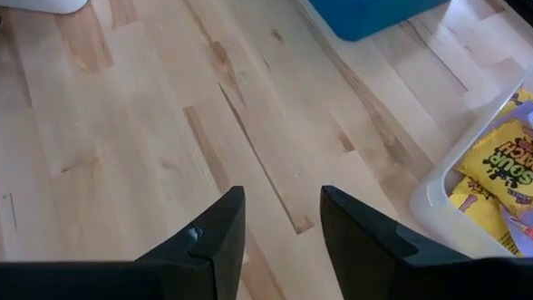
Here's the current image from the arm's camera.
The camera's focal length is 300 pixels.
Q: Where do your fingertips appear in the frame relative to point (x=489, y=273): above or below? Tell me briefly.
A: The fingertips appear above point (x=489, y=273) in the frame.
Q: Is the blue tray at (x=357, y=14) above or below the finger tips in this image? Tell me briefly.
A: The blue tray at (x=357, y=14) appears above the finger tips in the image.
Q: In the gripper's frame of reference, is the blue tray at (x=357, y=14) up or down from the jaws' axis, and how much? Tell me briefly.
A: Estimate: 8.0 cm up.
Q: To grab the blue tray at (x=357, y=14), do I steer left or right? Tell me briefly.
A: Right, as far as I can tell.
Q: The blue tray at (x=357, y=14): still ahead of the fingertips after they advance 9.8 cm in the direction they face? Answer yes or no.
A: Yes.
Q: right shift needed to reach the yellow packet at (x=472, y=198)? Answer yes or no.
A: Yes.
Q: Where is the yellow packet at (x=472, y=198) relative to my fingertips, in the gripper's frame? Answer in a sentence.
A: Move the gripper 16.7 cm right, 7.0 cm down and 12.3 cm forward.
